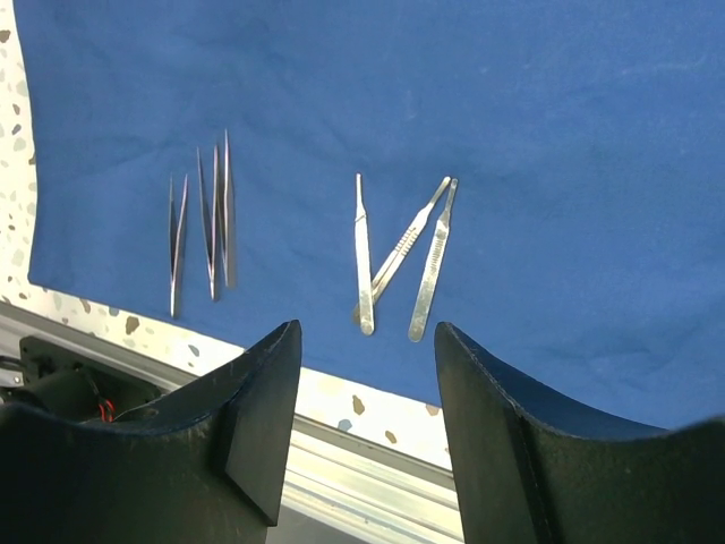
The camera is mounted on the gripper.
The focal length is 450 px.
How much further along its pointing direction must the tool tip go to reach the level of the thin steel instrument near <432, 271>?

13.1 cm

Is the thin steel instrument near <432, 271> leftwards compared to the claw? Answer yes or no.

no

